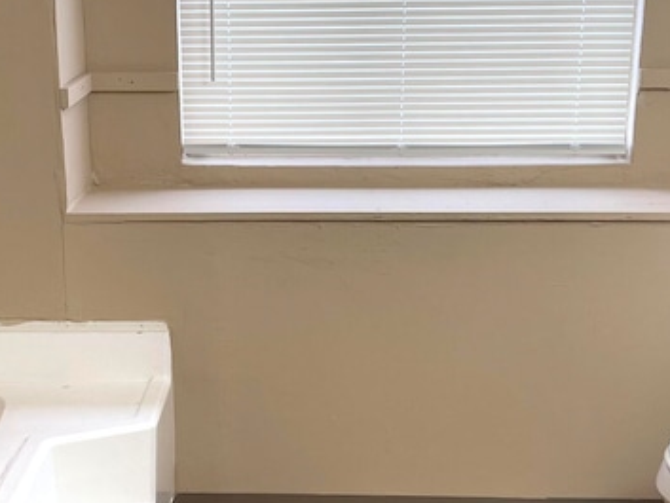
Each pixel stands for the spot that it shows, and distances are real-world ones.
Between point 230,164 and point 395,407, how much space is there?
2.40 ft

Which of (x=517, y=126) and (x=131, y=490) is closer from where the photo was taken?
(x=131, y=490)

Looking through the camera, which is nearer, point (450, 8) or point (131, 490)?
point (131, 490)

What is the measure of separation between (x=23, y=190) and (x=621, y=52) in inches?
58.3

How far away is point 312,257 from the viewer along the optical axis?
2.66 meters

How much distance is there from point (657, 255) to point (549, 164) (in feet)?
1.26

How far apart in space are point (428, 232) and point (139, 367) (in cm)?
74

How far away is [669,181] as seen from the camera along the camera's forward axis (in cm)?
292

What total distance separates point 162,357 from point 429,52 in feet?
3.27

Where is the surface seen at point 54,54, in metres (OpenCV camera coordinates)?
(-0.62, -0.43, 2.50)

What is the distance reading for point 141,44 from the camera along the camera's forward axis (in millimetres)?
2794

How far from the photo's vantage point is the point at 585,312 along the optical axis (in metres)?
2.70

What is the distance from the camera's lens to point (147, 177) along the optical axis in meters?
2.88

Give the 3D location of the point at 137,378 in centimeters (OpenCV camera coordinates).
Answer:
(-46, 30, 266)

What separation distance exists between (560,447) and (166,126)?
1239 mm

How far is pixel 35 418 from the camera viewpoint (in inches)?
94.5

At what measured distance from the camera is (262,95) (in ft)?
9.46

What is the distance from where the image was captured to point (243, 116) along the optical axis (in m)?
2.90

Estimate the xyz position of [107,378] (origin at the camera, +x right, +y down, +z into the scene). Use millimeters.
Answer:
(-530, 296, 2648)

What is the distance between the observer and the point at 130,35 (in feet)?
9.14

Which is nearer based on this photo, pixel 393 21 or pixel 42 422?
pixel 42 422
